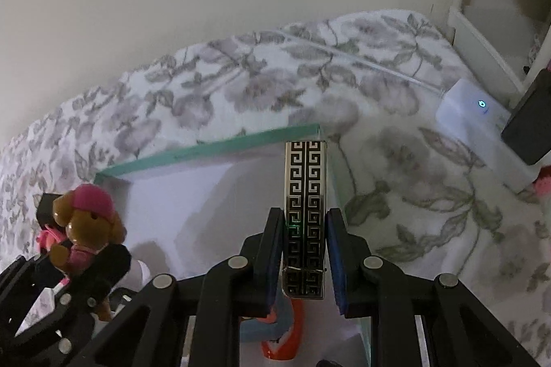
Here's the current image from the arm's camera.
how far away is the rigid black-and-gold patterned metal lighter from the camera in this shot
Roughly is fine. Say it as you would aloud. Five inches
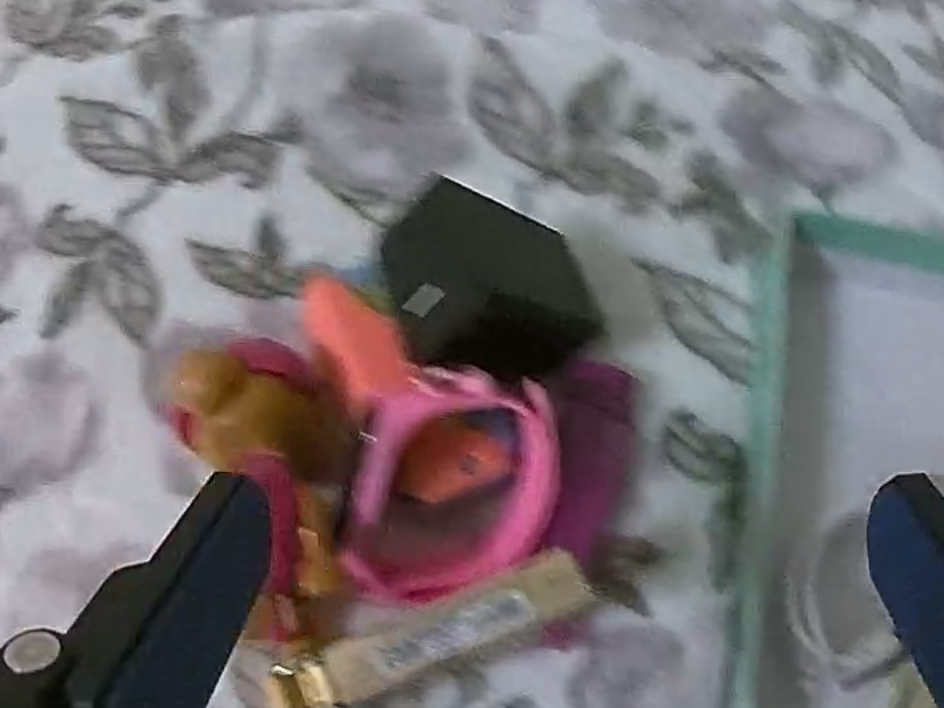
how far away is the pink watch from the camera in this shot
Roughly is fine. Say it as you would aloud. Eight inches
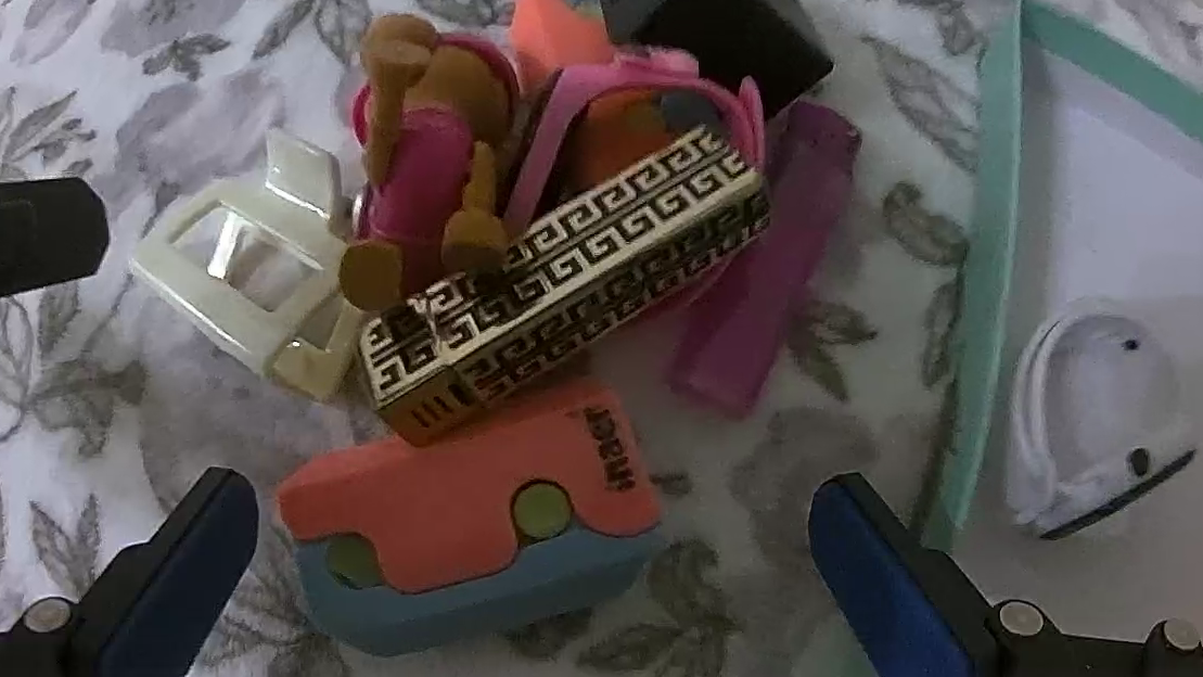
how far away is the eraser from the camera in this shot
Roughly is fine. Say it as you would aloud. Four inches
